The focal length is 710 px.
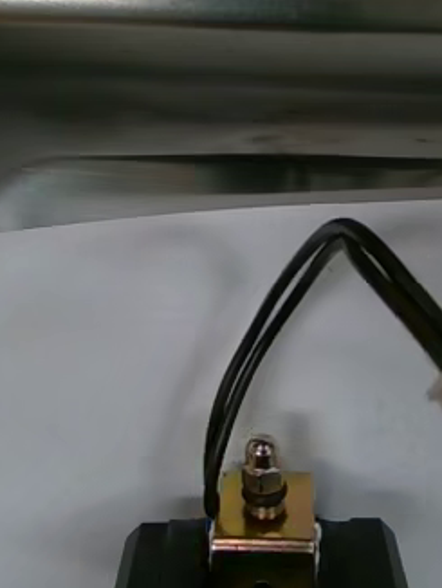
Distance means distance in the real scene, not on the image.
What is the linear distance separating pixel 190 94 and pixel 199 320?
0.035m

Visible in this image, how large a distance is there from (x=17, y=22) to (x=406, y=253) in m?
0.061

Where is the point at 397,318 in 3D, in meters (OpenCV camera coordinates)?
(0.026, 0.003, 0.103)

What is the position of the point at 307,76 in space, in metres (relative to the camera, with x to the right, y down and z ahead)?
(0.009, -0.023, 0.073)

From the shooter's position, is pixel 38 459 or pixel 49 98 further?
pixel 38 459

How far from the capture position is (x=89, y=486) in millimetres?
112

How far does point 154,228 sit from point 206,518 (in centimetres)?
4.1

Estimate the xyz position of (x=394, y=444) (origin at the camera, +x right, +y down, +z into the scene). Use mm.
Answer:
(26, 23, 109)

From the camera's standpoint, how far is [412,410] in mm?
107

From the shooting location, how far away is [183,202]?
0.325 ft

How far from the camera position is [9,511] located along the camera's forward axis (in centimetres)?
11.3

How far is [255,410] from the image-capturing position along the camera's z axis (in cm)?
10.8

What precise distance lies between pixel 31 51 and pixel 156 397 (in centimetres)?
5.4

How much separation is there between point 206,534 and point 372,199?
0.168 feet

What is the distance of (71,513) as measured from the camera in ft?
0.370

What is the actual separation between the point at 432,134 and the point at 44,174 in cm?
5.2

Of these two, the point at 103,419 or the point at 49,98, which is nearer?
the point at 49,98

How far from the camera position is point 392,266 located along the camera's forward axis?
0.327 ft

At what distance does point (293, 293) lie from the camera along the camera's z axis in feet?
0.334

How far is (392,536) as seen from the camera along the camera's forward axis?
0.100 m
